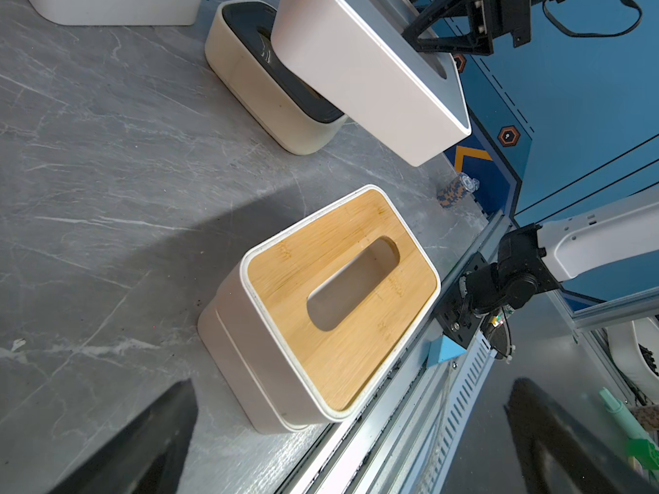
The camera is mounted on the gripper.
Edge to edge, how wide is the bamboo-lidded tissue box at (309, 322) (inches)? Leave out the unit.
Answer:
4.9
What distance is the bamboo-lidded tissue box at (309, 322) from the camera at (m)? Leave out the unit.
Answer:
0.225
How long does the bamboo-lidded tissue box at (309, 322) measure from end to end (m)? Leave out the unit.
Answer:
0.207
